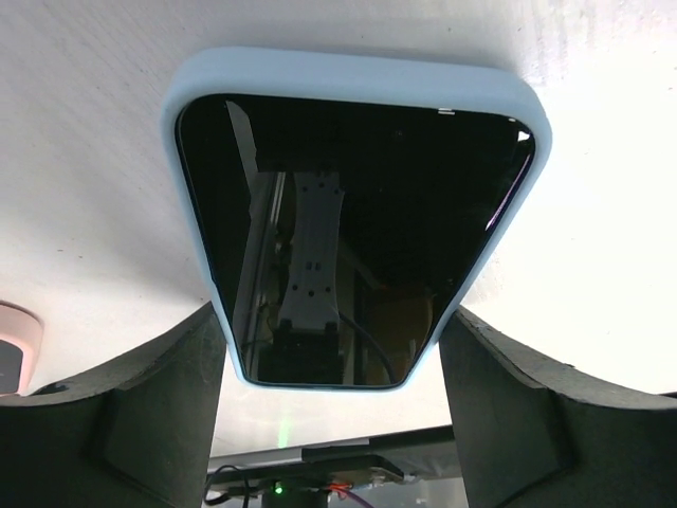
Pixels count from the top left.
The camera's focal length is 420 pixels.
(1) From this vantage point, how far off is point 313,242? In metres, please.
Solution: Somewhere near 0.100 metres.
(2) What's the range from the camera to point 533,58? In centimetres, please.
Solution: That's 7.3 centimetres.
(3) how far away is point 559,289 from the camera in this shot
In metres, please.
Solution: The depth is 0.139 metres.
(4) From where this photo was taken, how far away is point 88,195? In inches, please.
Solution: About 3.9 inches from the camera.
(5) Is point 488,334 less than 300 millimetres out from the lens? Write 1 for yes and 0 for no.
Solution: 1
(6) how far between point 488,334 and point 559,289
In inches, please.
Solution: I get 1.9 inches.
